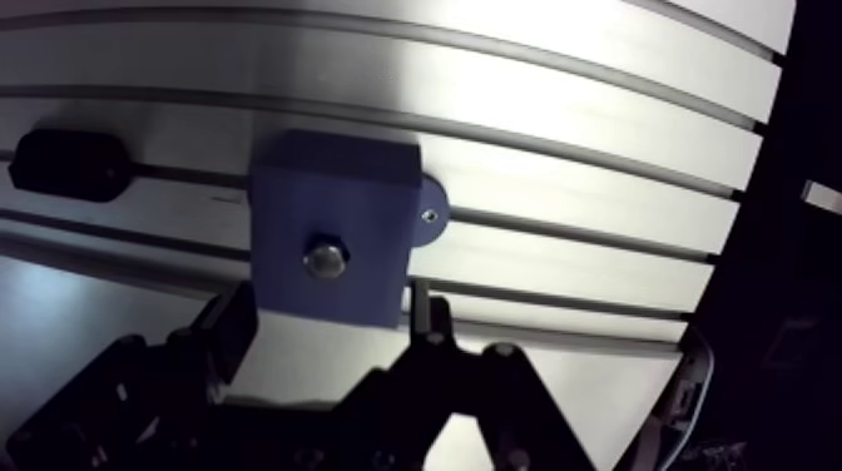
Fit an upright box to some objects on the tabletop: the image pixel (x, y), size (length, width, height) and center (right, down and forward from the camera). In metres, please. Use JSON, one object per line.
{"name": "black plastic part", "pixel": [85, 165], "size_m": [0.101, 0.042, 0.021], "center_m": [-0.232, -0.050, 0.253]}

